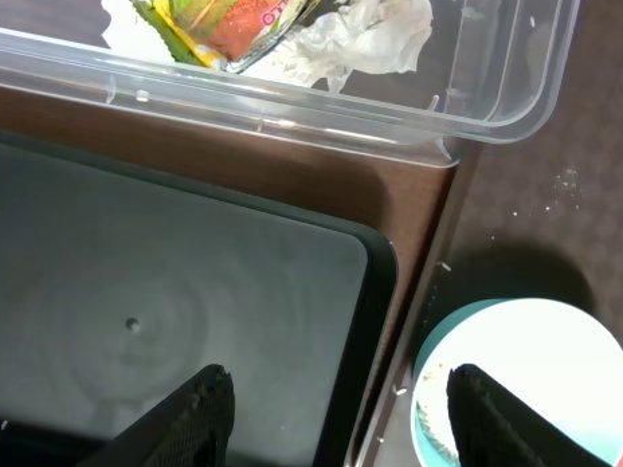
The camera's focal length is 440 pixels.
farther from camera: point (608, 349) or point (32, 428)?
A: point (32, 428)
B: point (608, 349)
A
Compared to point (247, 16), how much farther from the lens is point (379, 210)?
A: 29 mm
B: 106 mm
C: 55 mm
C
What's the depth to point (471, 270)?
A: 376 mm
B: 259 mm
B
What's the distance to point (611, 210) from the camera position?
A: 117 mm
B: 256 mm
B
